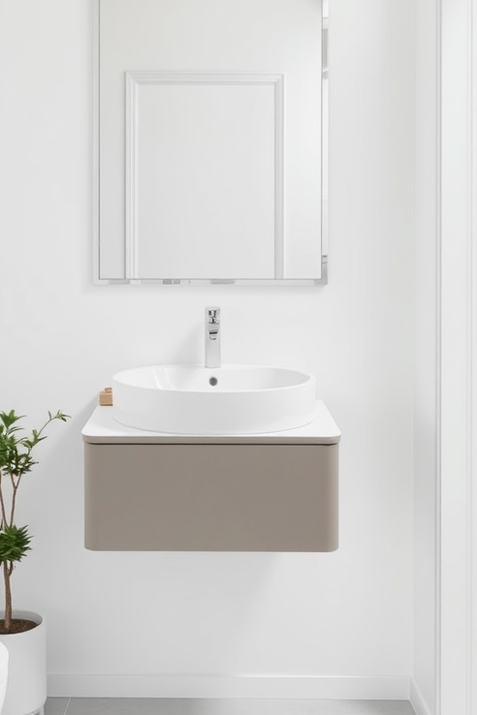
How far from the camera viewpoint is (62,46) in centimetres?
271

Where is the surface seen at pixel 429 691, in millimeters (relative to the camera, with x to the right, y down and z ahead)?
(470, 820, 2672)

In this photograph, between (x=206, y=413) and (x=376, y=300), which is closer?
(x=206, y=413)

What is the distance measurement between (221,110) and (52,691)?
64.6 inches

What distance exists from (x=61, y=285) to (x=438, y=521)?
45.0 inches

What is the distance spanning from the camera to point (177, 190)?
276 cm

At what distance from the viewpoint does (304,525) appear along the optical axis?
93.7 inches

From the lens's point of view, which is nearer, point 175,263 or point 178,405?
point 178,405

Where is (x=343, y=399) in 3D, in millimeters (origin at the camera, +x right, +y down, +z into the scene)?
(282, 111, 2841)

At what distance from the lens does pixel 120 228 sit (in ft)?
9.07

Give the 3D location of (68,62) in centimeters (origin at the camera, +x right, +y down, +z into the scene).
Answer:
(-46, -80, 272)

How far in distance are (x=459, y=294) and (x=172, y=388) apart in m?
0.78

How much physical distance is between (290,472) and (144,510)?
34cm

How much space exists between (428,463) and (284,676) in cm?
73

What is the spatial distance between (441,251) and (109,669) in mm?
1440

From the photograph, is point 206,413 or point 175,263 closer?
point 206,413

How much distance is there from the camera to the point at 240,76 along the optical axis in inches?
107

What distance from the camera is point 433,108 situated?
2.54 metres

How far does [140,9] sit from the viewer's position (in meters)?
2.70

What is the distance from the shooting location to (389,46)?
9.01ft

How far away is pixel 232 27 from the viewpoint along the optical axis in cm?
271
